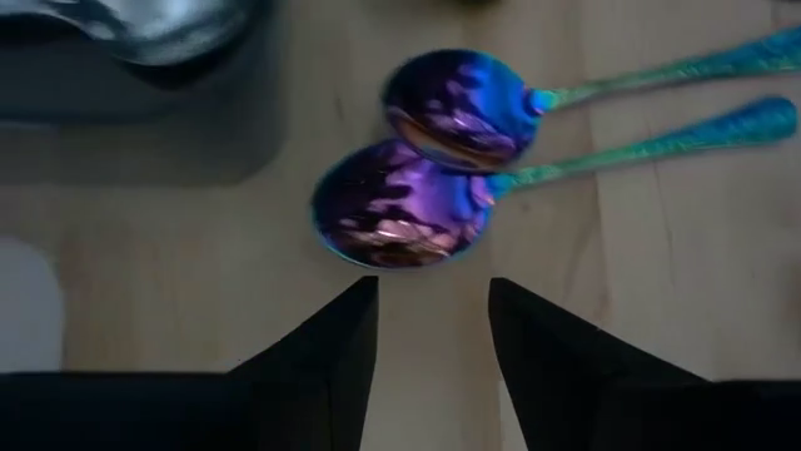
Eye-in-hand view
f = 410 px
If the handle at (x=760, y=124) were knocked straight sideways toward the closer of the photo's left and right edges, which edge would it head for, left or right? right
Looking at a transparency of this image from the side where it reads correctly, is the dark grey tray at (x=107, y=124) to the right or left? left
